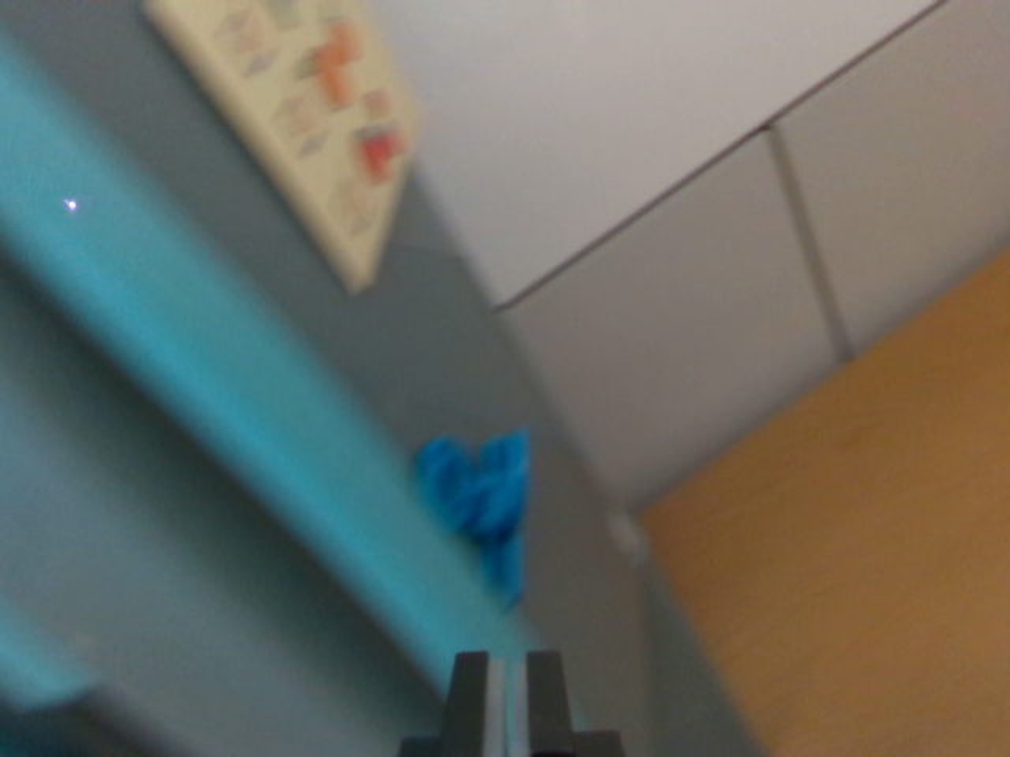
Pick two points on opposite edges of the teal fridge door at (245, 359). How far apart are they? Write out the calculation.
Actual size ≈ 2.3 cm
Endpoints: (182, 422), (281, 324)
Size in pixels = √((281 - 182)² + (422 - 324)²) = 139 px
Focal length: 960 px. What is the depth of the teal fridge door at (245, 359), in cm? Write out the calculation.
Distance from the camera = focal length · actual size / size in pixels = 960 · 2.3 / 139 = 15.9 cm
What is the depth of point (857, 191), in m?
0.621
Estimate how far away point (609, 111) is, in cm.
54.5
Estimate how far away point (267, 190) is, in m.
0.222
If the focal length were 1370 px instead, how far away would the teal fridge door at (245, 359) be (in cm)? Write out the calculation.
Distance from the camera = focal length · actual size / size in pixels = 1370 · 2.3 / 139 = 22.7 cm
